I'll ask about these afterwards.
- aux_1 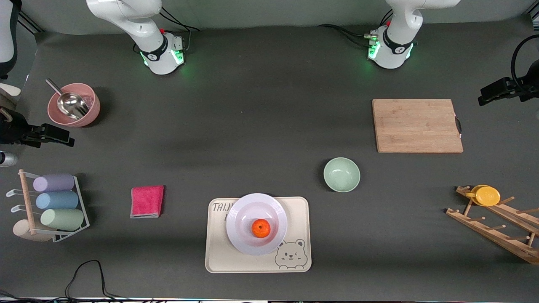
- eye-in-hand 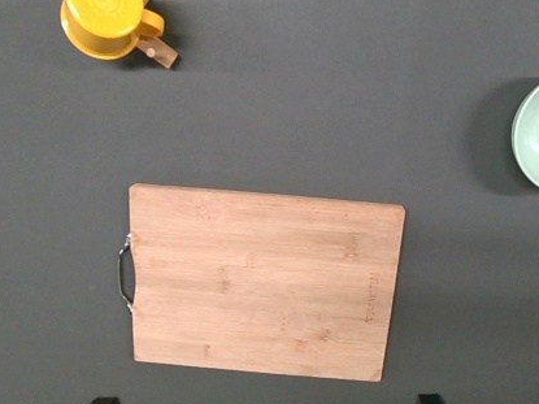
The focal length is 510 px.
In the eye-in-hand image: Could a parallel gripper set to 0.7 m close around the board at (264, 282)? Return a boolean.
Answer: True
